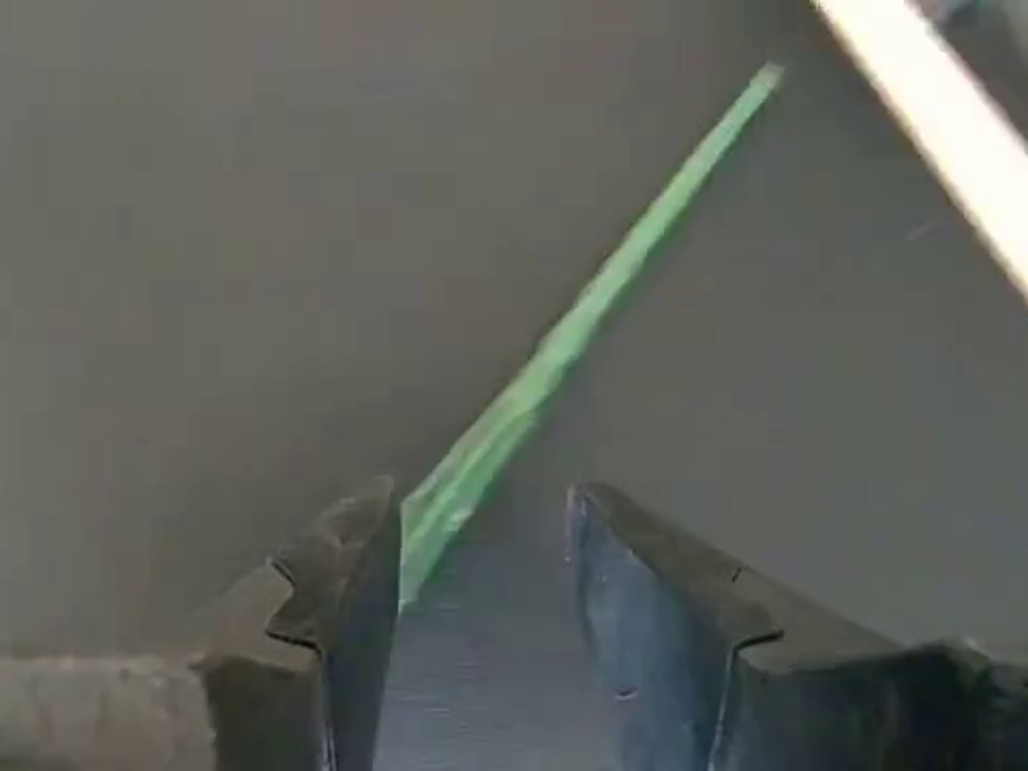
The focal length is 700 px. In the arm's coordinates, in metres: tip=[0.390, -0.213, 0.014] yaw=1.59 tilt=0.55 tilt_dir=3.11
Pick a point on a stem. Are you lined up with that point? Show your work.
Stem: pixel (446, 482)
Going straight down, the gripper lands at: (480, 515)
Gap right in the picture ≈ -0.007 m
Gap up in the picture ≈ 0.005 m
Picture right, in the arm's axes = (cos(yaw), sin(yaw)) = (cos(1.59), sin(1.59)) = (-0.019, 1.000)
Picture up, in the arm's axes = (-sin(yaw), cos(yaw)) = (-1.000, -0.019)
Move = gap right × picture right + gap up × picture up = -0.007 × (-0.019, 1.000) + 0.005 × (-1.000, -0.019) = (-0.005, -0.007) m
Target = tip + move = (0.390, -0.213) + (-0.005, -0.007) = (0.385, -0.220) m
Distance to move = √((-0.005)² + (-0.007)²) = 0.009 m
Lined up (within 0.02 m)? 0.009 < 0.02, so yes
